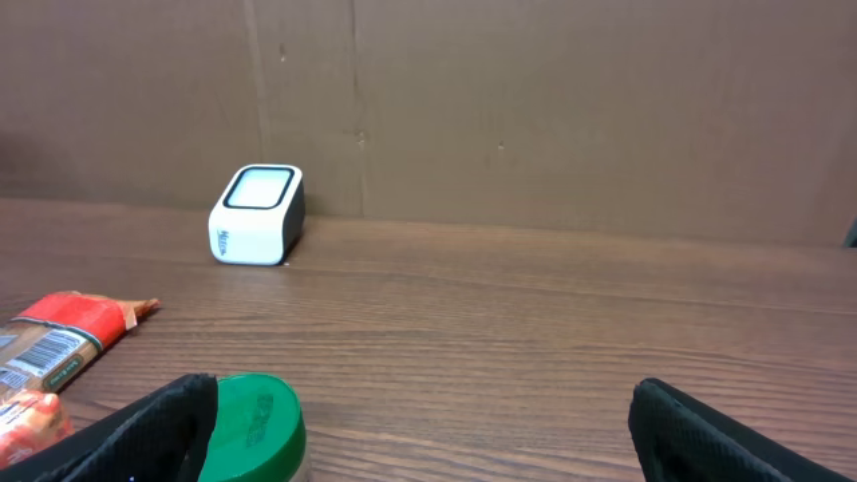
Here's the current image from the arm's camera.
Q: If each object's y is its pixel distance from the top edge of the image, which is nearer zero, the packet located at 70,327 or the green lid?
A: the packet
Q: Would 'it's to the right of the packet located at 70,327' be a correct hint for locating the green lid in this photo?
A: yes
Q: A graduated filter darkens the photo progressively toward its top edge. Which of the packet located at 70,327 or the green lid gets darkened more?
A: the packet
Q: If this were one lens of a stereo pair, which would show the smaller disparity between left and right images: the green lid or the packet located at 70,327?
A: the packet
Q: Suppose two grippers wait at opposite side edges of the image. Which one, left or right, has the shorter reach to the green lid?
A: left
Q: Does `assert z(the packet located at 70,327) <= z(the green lid)` pass, with z the distance along the camera's optical axis?
A: no
